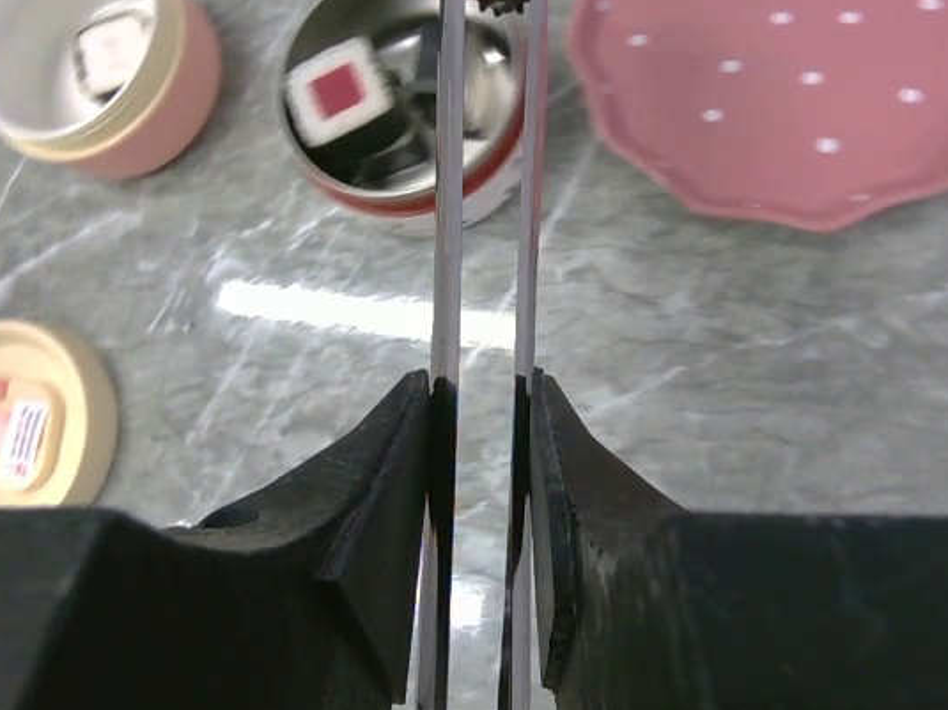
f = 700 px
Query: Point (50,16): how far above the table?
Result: 3.5 centimetres
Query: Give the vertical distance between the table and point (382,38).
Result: 3.2 centimetres
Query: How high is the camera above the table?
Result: 31.6 centimetres
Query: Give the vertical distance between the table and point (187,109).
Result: 2.4 centimetres
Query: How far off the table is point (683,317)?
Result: 0.0 centimetres
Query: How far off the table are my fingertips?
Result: 16.9 centimetres
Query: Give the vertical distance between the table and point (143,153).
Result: 2.5 centimetres
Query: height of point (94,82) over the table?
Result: 3.9 centimetres
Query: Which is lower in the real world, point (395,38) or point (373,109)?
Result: point (395,38)
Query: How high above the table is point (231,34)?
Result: 0.0 centimetres
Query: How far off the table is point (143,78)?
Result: 5.4 centimetres
